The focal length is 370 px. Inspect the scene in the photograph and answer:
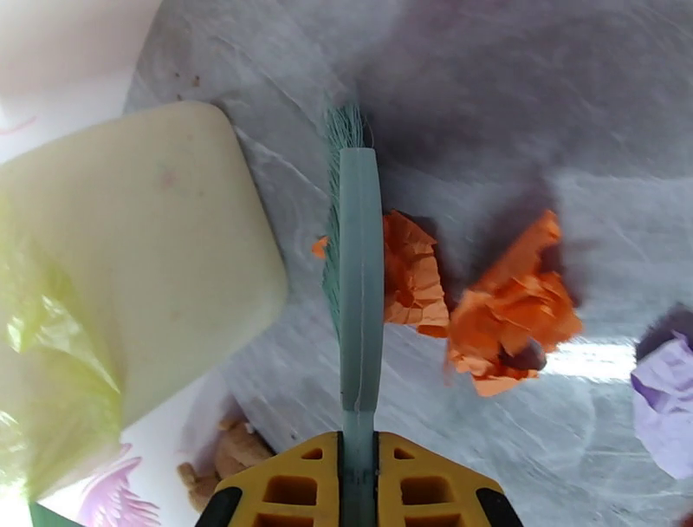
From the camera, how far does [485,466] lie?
7.41 inches

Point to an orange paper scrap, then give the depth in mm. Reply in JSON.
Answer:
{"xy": [413, 277], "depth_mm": 151}

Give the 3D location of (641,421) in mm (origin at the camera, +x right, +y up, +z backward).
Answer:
(121, -66, -104)

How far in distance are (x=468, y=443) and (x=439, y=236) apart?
0.424ft

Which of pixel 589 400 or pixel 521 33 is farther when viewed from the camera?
pixel 589 400

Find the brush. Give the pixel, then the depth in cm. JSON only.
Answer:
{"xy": [357, 277], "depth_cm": 7.7}

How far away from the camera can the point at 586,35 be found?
7.3cm

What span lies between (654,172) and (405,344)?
0.488 ft

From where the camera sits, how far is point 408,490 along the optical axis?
0.228ft

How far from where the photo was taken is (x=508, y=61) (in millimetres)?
95

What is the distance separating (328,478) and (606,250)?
0.348ft

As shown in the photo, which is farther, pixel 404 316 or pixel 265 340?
pixel 265 340

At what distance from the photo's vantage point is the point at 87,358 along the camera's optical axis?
0.438ft

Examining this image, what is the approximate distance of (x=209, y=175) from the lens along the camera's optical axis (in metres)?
0.20

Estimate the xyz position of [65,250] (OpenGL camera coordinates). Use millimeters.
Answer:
(-140, 7, -131)

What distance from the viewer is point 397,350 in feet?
0.66

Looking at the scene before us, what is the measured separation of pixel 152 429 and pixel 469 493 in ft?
2.24

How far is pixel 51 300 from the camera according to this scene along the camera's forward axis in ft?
0.39

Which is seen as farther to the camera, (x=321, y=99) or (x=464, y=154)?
(x=321, y=99)
